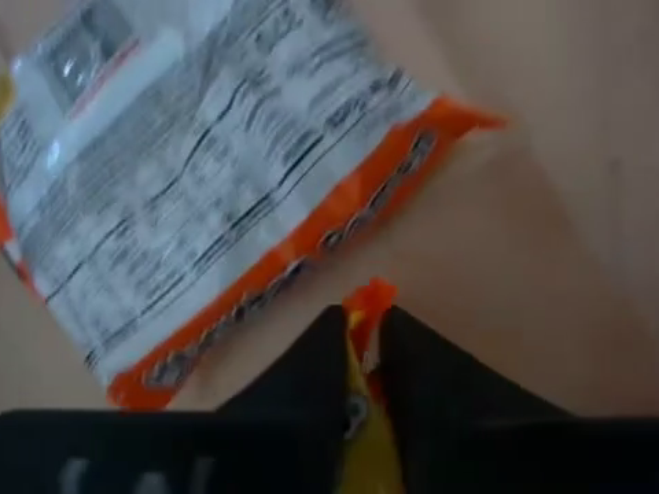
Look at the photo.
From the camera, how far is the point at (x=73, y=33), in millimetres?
Estimated at 115 mm.

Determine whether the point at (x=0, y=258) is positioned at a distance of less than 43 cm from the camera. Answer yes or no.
yes

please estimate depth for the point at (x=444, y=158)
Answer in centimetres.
Roughly 12 cm from the viewpoint.

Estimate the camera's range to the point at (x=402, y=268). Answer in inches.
5 in from the camera.

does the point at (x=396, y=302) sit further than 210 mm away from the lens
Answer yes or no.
no

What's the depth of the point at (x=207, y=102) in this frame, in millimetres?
Roughly 101 mm.

